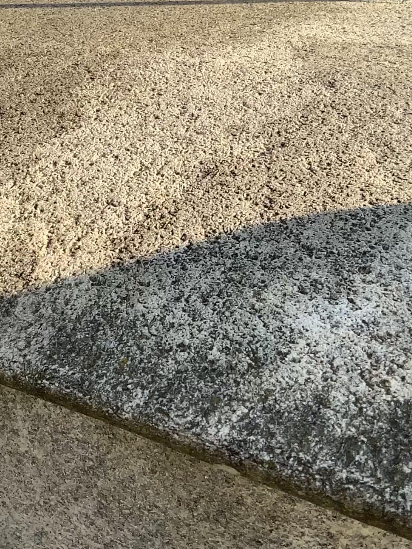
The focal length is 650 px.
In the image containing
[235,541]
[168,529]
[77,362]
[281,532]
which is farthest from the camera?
[168,529]

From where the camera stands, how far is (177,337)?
521 mm

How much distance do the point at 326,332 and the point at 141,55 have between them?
0.81 meters

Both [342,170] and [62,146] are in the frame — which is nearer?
[342,170]

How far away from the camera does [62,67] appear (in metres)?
1.11

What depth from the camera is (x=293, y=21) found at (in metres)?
1.34

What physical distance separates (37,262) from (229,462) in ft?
0.91

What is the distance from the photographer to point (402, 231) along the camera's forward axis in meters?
0.63

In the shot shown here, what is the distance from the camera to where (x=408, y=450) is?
16.8 inches

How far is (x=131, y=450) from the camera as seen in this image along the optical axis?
0.70m

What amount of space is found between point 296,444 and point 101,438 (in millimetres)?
337

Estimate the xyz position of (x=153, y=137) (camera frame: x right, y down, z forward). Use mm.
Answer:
(-69, -180, 842)

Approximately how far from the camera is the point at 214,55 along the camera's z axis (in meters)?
1.13

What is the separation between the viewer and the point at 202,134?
33.2 inches

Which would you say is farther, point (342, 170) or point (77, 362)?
point (342, 170)

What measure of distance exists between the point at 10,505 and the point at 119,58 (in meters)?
0.76

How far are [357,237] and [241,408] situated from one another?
240mm

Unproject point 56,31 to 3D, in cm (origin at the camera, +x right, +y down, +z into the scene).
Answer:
(-32, -52, 134)

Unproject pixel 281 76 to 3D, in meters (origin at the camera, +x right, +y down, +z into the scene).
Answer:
(0.12, -0.31, 1.01)

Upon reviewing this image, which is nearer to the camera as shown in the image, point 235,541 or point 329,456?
point 329,456

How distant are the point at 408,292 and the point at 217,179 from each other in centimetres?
27

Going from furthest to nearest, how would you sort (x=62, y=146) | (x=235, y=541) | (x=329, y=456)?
1. (x=62, y=146)
2. (x=235, y=541)
3. (x=329, y=456)

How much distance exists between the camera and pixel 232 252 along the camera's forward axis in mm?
613
